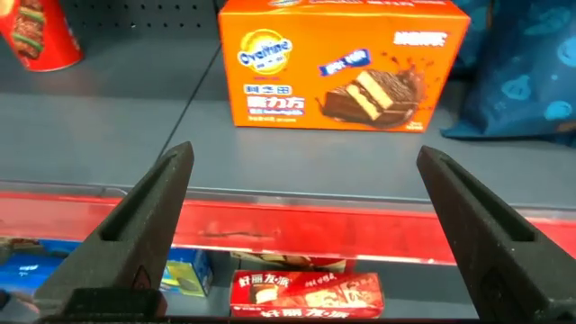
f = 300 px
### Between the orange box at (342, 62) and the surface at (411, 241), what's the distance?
147 millimeters

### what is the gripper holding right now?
nothing, it's open and empty

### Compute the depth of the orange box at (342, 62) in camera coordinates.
232 millimeters

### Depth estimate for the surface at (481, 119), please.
251 millimeters

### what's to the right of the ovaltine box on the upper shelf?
a blue patterned bag

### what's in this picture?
two dark gripper fingers in front of store-style shelves, with an orange ovaltine box on the upper shelf and red and blue snack packages below.

